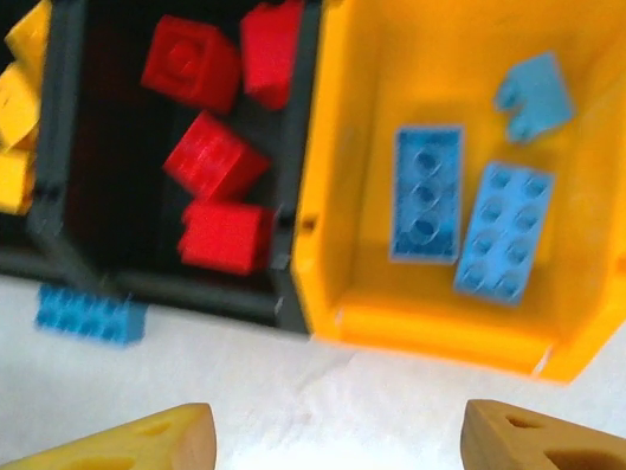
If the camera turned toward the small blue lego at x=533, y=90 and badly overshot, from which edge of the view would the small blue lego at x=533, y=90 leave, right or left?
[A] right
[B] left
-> B
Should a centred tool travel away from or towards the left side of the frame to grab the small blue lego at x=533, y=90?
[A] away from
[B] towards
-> A
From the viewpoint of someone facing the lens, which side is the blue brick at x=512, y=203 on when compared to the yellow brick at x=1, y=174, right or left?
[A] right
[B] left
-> B
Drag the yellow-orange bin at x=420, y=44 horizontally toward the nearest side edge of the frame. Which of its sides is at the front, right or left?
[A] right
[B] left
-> A
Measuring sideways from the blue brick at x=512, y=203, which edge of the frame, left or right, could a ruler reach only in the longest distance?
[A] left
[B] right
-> A
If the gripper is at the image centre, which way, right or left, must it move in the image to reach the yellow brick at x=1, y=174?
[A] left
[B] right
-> A
